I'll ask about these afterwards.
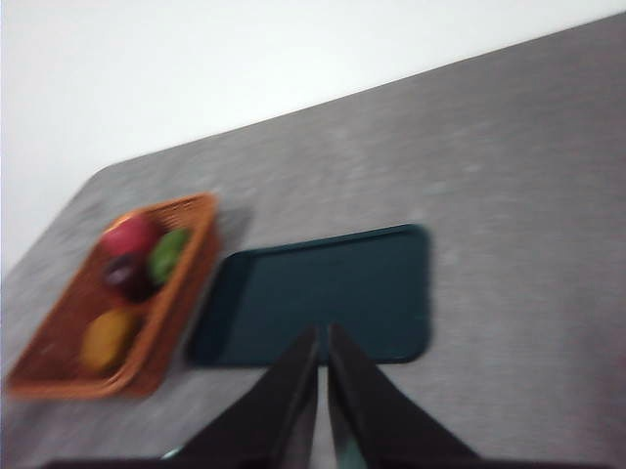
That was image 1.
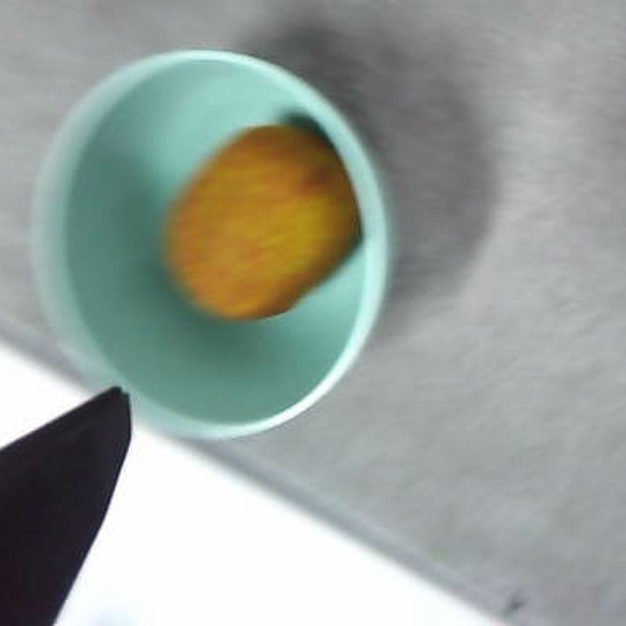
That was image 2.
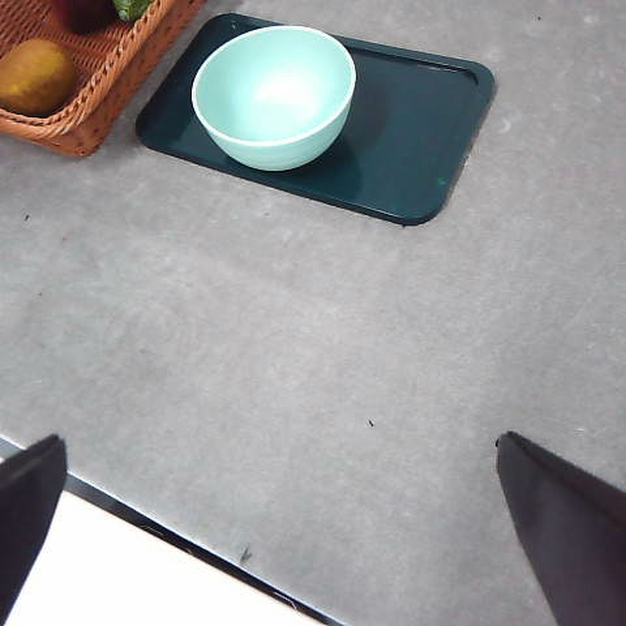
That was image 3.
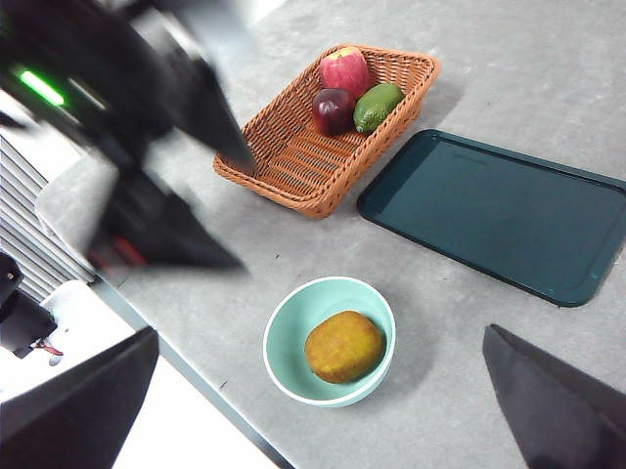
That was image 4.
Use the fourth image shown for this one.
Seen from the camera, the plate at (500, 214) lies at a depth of 47.7 centimetres.
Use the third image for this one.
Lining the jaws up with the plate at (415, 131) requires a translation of 10.4 centimetres to the right and 3.7 centimetres up.
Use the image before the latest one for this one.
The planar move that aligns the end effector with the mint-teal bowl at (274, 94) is 0.6 centimetres to the left and 6.3 centimetres up.
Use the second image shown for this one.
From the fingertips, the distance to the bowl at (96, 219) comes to 17.9 centimetres.
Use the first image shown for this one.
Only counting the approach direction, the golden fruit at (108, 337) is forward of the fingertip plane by 30.0 centimetres.
